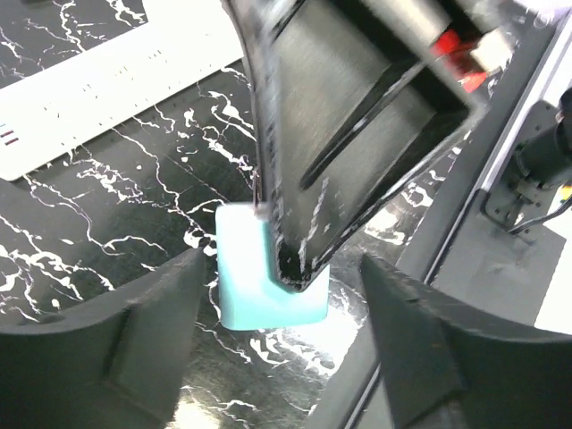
| the white power strip @ (x=63, y=106) along-axis offset from the fingertips (meters) | 0.23 |
| lateral correction for the white power strip @ (x=63, y=106) | left |
